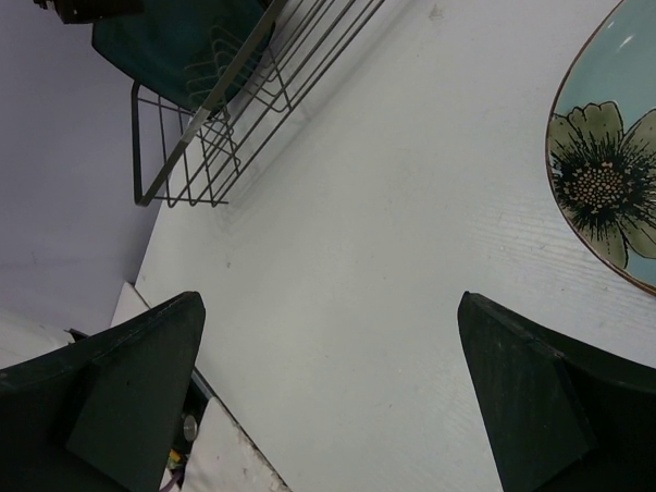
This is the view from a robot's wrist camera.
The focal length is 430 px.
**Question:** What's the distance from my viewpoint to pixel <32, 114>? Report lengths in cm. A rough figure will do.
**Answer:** Approximately 62 centimeters.

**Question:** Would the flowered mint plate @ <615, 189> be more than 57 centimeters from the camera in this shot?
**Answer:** No

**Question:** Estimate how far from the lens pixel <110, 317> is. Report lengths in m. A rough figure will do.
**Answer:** I'd estimate 0.78 meters.

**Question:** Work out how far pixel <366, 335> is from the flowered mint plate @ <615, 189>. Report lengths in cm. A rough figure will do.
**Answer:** Looks like 20 centimeters.

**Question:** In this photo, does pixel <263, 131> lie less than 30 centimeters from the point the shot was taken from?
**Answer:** No

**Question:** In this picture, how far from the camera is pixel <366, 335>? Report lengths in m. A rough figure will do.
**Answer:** Estimated at 0.35 meters.

